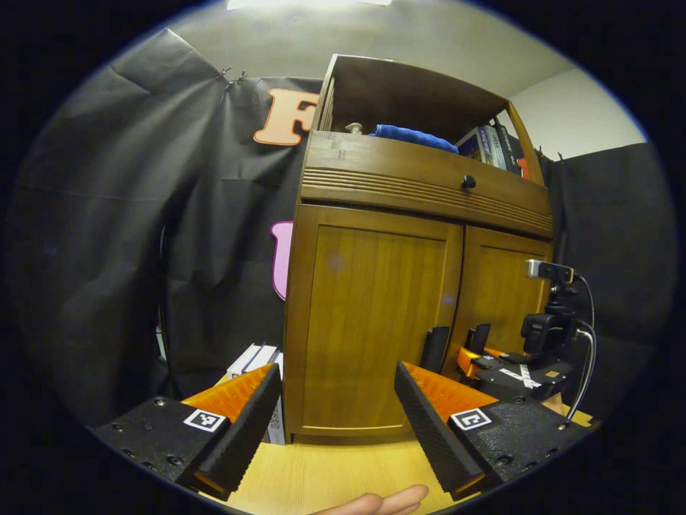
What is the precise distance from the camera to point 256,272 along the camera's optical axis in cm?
67.6

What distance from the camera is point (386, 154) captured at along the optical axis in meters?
0.331

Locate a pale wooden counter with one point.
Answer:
(324, 475)

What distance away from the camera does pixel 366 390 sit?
0.329 metres

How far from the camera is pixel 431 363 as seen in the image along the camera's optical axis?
314 mm

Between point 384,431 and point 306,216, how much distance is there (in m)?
0.494

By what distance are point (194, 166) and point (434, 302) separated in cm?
70.4

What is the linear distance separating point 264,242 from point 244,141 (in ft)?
1.329

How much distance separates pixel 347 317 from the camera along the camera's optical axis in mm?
324

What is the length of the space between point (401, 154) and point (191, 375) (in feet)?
2.811

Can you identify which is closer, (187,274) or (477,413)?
(477,413)

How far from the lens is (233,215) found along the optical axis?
627 mm

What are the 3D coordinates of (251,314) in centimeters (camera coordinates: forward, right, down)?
(67.2, -29.2, 20.7)

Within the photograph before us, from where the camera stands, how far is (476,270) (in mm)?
334

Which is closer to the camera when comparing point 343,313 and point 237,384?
point 237,384

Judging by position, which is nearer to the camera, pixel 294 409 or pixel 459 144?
pixel 294 409

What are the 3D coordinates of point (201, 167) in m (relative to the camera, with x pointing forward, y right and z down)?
(0.533, -0.417, -0.305)

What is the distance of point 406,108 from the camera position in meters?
0.603
